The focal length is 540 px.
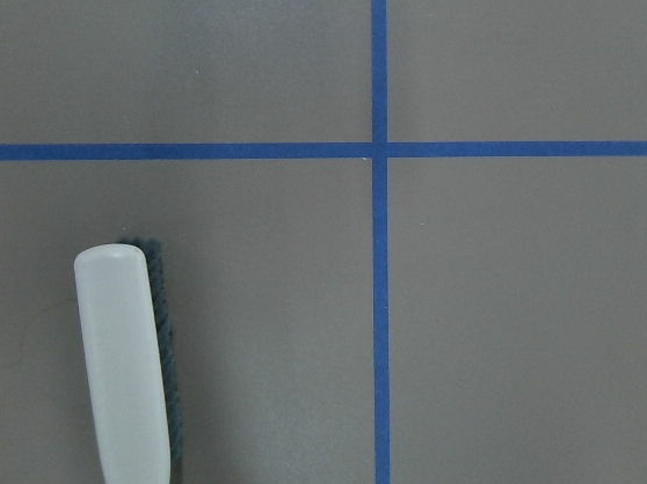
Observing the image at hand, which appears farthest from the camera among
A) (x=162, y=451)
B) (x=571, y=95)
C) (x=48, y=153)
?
(x=571, y=95)

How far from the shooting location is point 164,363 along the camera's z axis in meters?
0.343

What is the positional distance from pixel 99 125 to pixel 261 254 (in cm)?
13.0

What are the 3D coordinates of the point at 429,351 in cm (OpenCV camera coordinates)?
(7.0, 7.3, 35.9)

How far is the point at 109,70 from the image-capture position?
1.084ft

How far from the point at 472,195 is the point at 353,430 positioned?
17.4cm

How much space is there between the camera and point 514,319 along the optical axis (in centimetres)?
36.4

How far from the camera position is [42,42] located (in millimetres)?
326

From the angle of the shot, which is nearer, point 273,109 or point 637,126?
point 273,109

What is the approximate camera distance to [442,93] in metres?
0.351

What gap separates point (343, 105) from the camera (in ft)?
1.133

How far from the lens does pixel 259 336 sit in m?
0.346

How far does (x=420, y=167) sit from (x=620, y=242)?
147mm

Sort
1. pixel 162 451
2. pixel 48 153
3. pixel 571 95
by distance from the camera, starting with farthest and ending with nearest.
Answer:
pixel 571 95
pixel 48 153
pixel 162 451

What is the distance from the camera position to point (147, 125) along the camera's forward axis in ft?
1.097

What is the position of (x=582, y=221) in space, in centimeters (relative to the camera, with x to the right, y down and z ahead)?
(17.4, -1.4, 36.5)

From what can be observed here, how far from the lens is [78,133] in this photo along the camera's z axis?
33.1 cm

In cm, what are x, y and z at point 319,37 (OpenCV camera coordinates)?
(-0.3, -13.2, 34.2)

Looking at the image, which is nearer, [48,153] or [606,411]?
[48,153]

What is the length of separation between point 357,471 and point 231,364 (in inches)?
4.33

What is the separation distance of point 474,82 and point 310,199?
133mm

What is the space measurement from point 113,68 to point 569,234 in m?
0.317

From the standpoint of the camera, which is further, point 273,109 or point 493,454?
point 493,454
